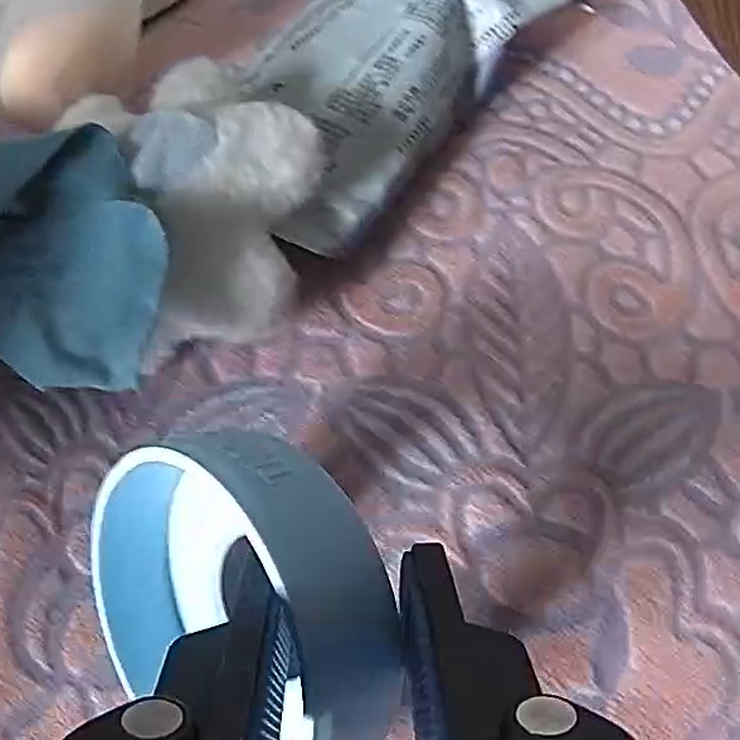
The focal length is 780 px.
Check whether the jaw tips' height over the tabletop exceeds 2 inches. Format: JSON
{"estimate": false}
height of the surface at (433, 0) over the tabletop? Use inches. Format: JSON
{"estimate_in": 1.3}
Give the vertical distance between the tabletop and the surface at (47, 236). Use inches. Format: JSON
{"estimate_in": 1.5}
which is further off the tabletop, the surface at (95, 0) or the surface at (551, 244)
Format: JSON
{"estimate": "surface at (95, 0)"}
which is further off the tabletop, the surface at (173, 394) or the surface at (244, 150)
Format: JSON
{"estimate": "surface at (244, 150)"}
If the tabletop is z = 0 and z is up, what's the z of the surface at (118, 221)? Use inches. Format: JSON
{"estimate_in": 1.7}
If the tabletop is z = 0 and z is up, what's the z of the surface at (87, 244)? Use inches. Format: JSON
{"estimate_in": 1.6}
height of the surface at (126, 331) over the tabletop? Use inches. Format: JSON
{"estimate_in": 1.3}
